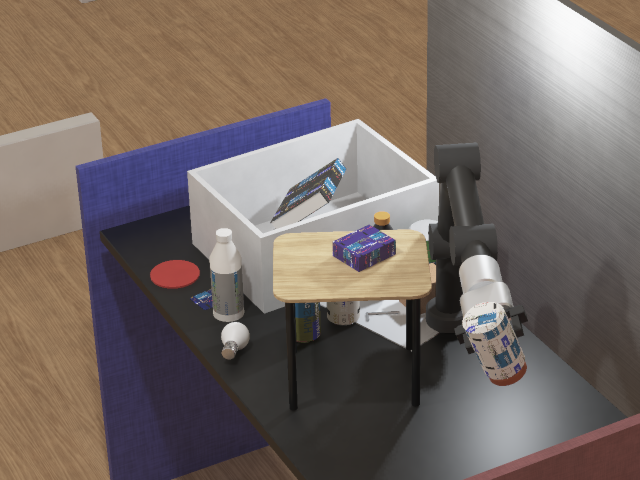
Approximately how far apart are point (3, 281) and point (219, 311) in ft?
5.522

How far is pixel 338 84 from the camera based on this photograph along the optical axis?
5.907 meters

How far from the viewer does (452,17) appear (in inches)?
148.66

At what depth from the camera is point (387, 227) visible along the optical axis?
3.402 metres

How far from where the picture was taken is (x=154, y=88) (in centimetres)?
591.6

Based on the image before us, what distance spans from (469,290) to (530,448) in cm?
32.3

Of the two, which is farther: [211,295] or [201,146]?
[201,146]

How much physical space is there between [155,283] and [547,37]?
90.1 centimetres

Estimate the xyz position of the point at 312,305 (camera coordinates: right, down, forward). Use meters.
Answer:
(-0.014, 0.121, 3.308)

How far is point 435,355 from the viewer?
130.24 inches

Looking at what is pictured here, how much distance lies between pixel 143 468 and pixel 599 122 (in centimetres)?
142.3

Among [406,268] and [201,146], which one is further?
[201,146]

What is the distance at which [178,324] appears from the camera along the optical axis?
3415 millimetres

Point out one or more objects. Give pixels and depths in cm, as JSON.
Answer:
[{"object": "coaster", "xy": [174, 274], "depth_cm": 355.5}, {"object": "bottle", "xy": [226, 278], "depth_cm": 336.5}]

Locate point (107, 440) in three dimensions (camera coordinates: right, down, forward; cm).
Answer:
(-48.2, 45.5, 407.2)

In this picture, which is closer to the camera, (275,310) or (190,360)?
(275,310)

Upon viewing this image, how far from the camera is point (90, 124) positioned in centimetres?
501.7

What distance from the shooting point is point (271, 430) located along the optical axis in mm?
3131
